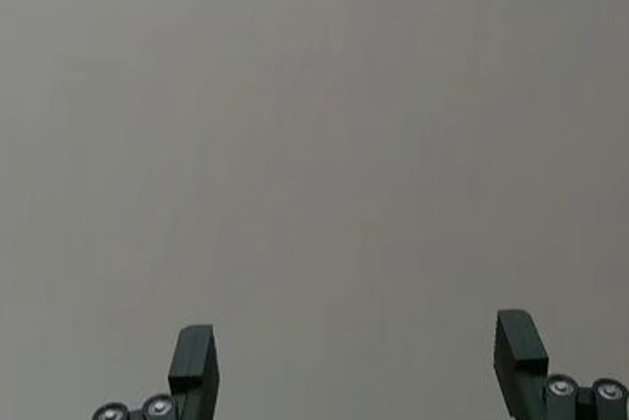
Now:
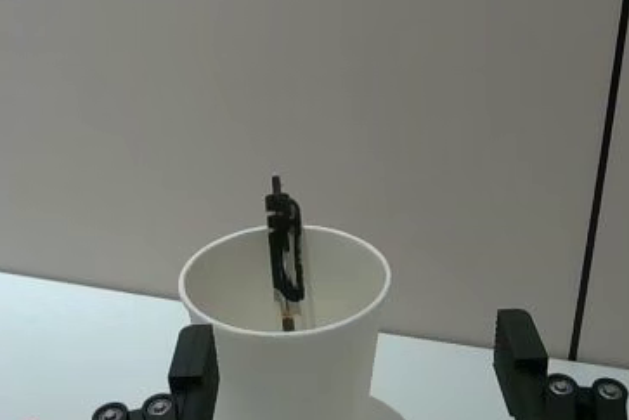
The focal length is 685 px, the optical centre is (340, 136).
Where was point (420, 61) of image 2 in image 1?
[425, 402]
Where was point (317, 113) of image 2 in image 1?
out of view
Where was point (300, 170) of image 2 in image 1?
out of view
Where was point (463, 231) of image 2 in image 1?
out of view
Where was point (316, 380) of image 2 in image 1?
out of view
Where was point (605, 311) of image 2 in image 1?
out of view
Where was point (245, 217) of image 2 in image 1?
out of view
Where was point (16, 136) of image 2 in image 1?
out of view
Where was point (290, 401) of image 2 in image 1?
out of view
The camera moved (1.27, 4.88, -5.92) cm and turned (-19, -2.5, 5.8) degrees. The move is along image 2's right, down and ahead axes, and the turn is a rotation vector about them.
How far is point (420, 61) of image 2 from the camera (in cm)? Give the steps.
Same point in image 1: (425, 402)
Lens distortion: small
Without the rotation = (425, 402) rotated by (19, 2.5, -5.8) degrees = (463, 153)
Shift in y = 153 - 61 = 92 px
Pixels from centre = 153 - 136 = 17 px
Depth = (focal length * move down - pixels from centre * move ahead) / shift = (685 * 4.88 - 17 * (-5.92)) / 92 = (3342.8 - (-100.64)) / 92 = 3443.44 / 92 = 37.4 cm
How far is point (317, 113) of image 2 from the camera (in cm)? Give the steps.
Same point in image 1: out of view, so can't triangulate
Depth ≈ 39.5 cm
